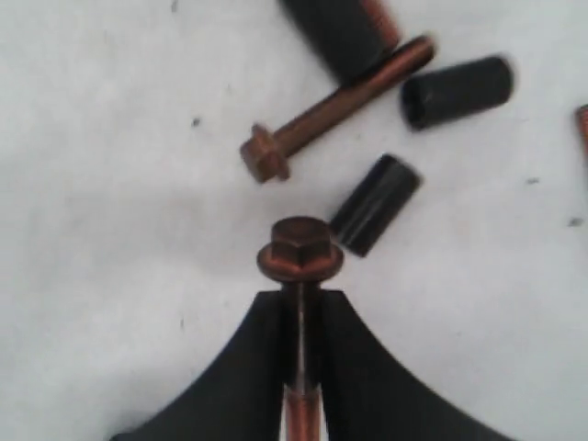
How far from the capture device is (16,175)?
0.14 m

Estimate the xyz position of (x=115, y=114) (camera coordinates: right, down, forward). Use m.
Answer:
(-0.057, -0.027, 0.144)

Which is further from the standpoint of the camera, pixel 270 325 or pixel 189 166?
pixel 189 166

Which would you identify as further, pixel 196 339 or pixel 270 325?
pixel 196 339

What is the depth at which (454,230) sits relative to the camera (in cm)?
18.4

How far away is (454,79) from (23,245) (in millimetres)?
151

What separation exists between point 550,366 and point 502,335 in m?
0.03

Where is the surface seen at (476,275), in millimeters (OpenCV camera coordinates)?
(76, 31, 191)

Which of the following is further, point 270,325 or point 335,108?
point 335,108

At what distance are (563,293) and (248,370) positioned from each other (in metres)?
0.18

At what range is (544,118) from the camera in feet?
0.60

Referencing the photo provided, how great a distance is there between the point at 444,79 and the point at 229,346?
11.5 cm

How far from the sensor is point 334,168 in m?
0.17

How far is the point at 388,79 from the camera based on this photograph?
0.15 metres

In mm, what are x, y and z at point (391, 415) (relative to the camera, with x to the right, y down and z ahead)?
(14, 31, 65)

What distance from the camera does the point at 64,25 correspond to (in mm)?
135

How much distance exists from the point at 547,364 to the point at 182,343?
0.540 ft

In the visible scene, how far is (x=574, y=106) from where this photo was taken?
0.18 metres

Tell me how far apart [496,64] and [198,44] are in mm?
101

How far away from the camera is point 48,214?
0.15 metres

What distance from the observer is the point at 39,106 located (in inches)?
5.46
